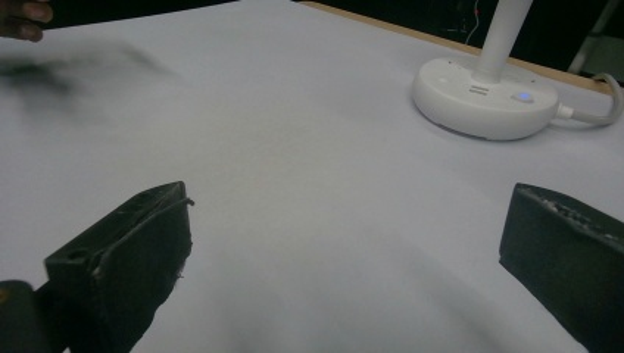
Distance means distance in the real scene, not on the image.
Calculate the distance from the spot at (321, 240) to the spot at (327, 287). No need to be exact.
I'd say 3 centimetres.
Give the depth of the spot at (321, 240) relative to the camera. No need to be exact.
About 18 centimetres.
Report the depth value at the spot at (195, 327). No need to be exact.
The camera is 14 centimetres from the spot at (195, 327).
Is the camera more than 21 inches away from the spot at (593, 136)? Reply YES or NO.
NO
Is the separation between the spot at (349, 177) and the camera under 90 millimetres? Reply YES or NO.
NO
